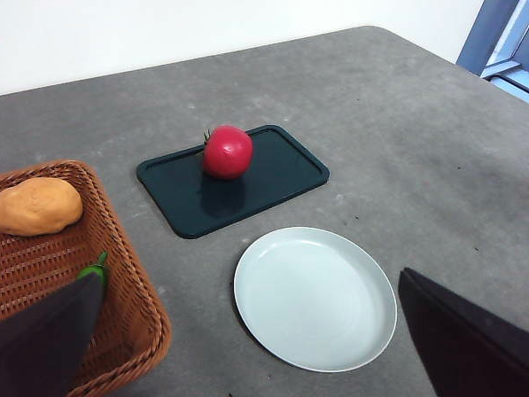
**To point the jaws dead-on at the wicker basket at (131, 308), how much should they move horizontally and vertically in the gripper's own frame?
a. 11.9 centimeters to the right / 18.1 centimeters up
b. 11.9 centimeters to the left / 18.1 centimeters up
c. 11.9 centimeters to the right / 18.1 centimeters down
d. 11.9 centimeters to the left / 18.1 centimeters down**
d.

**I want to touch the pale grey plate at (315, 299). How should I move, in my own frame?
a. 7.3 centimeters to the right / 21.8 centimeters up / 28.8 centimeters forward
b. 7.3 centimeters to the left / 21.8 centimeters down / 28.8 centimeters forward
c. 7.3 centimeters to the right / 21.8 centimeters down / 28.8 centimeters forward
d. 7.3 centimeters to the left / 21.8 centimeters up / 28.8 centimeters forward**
c.

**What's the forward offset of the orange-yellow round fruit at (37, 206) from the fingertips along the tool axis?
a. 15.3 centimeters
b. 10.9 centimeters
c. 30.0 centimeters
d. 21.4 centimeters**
c.

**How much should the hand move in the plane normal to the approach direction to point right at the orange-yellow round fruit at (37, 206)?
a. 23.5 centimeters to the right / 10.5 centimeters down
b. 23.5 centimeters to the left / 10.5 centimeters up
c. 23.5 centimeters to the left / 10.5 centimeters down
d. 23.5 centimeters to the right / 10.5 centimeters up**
c.

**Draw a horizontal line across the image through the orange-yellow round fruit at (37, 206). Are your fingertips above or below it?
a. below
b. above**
a.

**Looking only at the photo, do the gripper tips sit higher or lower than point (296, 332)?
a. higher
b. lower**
a.

